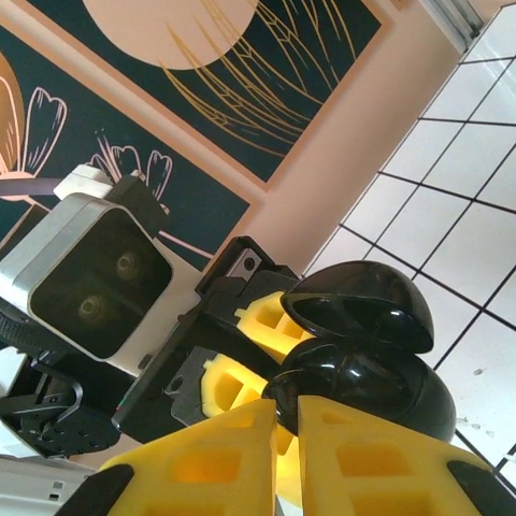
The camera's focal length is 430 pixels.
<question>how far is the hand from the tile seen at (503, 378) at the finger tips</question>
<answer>Approx. 0.322 m.</answer>
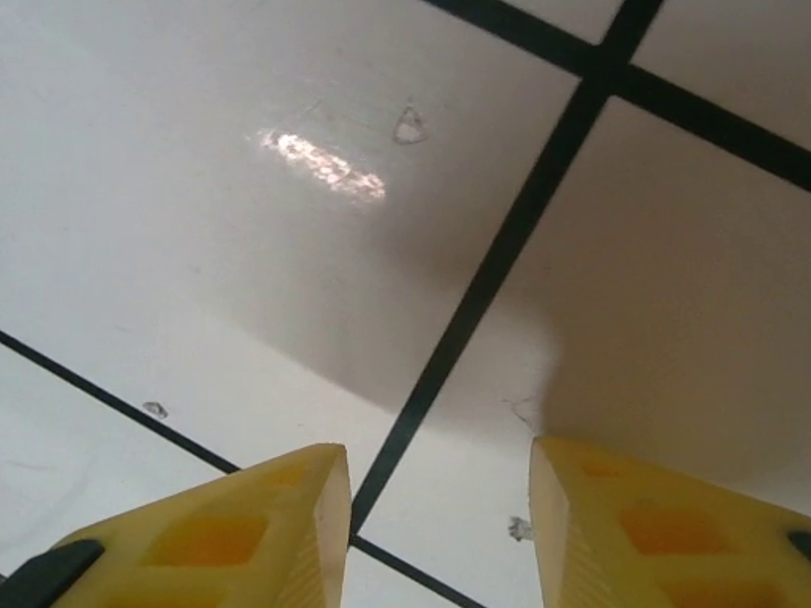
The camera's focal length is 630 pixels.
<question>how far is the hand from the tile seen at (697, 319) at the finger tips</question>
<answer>Approx. 0.043 m.</answer>
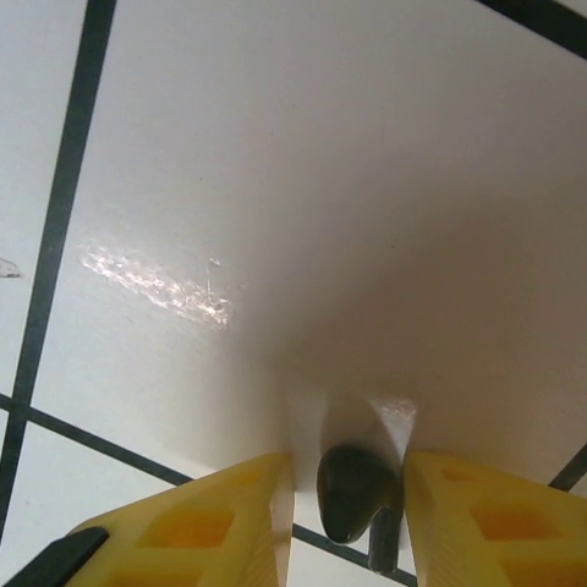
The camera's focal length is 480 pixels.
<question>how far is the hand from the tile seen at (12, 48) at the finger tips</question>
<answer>Approx. 0.089 m.</answer>
